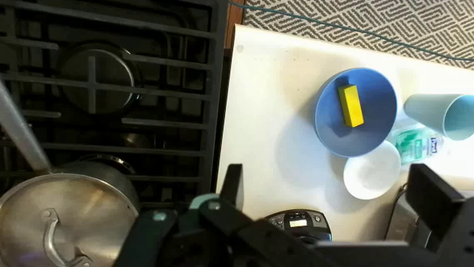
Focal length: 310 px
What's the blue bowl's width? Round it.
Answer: 6 inches
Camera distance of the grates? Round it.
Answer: 21 inches
